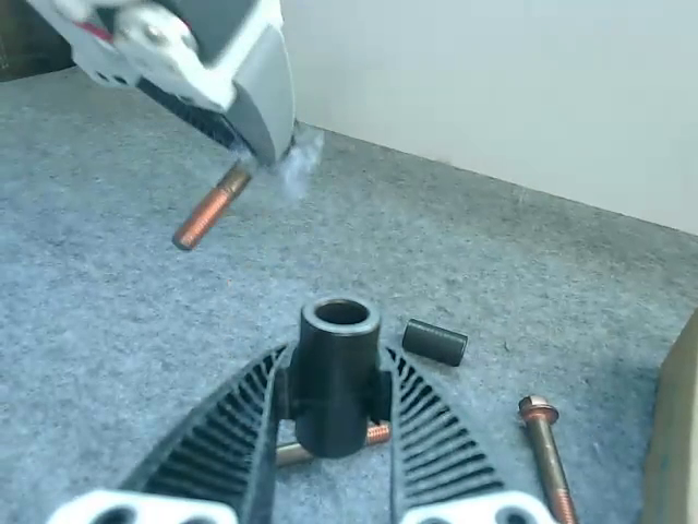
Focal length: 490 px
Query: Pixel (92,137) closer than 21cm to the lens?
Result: No.
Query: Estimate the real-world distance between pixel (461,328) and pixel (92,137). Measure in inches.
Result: 16.2in.
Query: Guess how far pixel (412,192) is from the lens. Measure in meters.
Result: 0.440m.
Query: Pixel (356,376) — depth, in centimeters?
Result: 11.5cm.
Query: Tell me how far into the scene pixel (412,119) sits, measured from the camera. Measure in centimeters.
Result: 49.0cm.
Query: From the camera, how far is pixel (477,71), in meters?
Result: 0.437m.
